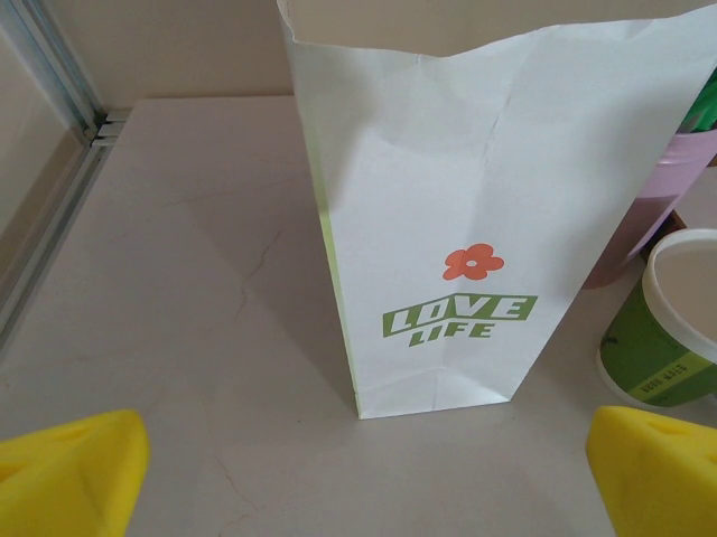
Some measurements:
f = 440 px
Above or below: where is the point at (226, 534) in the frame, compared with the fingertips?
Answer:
Below.
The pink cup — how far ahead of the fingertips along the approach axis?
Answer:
About 19.1 centimetres.
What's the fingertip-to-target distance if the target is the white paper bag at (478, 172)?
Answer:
About 9.0 centimetres.
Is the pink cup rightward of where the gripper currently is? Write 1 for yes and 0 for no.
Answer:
1
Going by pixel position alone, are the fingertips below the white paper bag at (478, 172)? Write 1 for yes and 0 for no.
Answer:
1.
